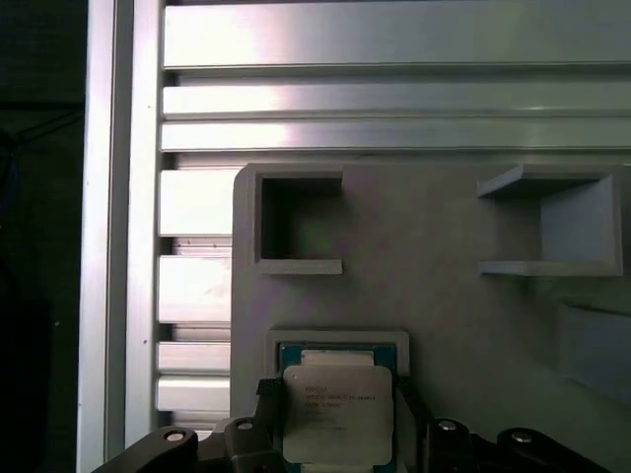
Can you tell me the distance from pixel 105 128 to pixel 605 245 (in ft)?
0.693

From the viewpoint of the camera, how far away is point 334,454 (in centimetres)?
15.0

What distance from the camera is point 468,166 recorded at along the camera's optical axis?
0.172 meters

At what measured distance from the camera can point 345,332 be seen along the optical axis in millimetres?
160

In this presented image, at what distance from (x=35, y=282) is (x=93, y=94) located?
3.551 feet

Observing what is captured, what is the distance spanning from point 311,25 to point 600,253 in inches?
6.09

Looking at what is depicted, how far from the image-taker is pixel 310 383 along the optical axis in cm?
15.1

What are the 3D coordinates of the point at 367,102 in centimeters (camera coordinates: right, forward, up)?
(2.5, 18.2, 6.4)

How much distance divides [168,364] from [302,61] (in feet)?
0.507

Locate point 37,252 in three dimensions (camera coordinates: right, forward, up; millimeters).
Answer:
(-743, 1044, -33)

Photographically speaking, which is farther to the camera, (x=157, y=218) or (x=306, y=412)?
(x=157, y=218)

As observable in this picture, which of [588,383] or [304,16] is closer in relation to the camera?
[588,383]

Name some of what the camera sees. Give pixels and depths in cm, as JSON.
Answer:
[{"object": "matte grey fixture block", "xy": [444, 267], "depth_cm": 16.9}, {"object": "teal-lined pocket", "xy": [297, 354], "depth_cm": 15.6}]

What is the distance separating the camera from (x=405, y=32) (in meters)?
0.182

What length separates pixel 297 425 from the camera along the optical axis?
5.91 inches

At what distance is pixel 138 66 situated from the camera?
18.6 cm

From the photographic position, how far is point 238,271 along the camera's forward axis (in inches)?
6.81
